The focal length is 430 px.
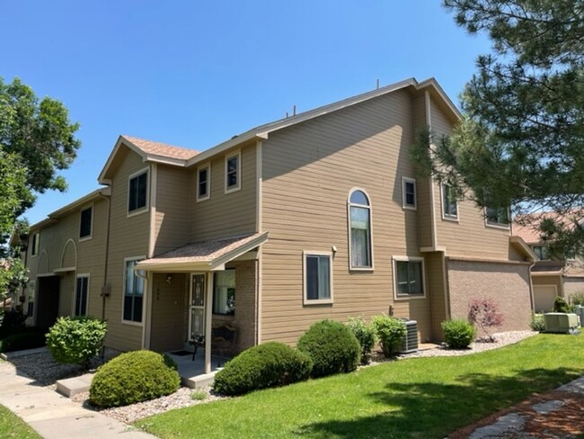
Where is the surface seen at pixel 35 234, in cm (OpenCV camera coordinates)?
(-1507, 87, 2506)

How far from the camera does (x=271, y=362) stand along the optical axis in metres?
9.27

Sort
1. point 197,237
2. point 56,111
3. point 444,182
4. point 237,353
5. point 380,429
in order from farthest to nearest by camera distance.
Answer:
point 56,111, point 197,237, point 237,353, point 444,182, point 380,429

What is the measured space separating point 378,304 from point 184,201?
7.20 metres

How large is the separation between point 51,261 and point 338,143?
16721 millimetres

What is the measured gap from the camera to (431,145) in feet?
28.8

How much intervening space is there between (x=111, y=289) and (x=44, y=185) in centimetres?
970

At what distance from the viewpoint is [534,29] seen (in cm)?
652

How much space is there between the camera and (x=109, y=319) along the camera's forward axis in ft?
50.1

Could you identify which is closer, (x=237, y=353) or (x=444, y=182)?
(x=444, y=182)

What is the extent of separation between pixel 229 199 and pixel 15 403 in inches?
277

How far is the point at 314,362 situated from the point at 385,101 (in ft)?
31.6

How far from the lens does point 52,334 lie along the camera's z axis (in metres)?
11.5

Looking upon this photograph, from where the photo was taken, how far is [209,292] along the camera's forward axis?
10289mm

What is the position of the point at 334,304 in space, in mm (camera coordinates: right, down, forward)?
(1256, 2498, 12555)

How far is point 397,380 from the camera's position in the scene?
973cm

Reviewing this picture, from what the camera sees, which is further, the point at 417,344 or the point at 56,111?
the point at 56,111

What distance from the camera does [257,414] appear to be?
732 centimetres

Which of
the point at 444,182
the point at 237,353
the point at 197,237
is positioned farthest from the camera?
the point at 197,237

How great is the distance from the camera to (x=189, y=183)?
14398 millimetres

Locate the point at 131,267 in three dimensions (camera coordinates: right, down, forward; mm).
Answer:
(-5362, 1607, 14266)

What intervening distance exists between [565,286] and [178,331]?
2654 cm

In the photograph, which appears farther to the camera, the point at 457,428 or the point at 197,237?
the point at 197,237
